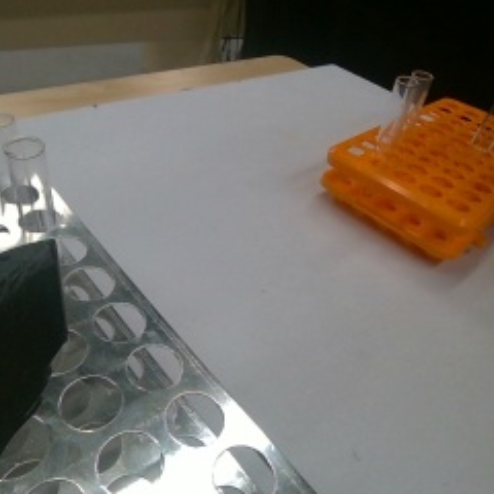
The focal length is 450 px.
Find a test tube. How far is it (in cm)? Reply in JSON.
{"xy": [25, 149], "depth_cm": 17.8}
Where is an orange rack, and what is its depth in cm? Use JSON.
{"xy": [431, 188], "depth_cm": 33.7}
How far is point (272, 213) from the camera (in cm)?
35.9
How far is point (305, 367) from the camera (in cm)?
25.0
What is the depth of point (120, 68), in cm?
222.8
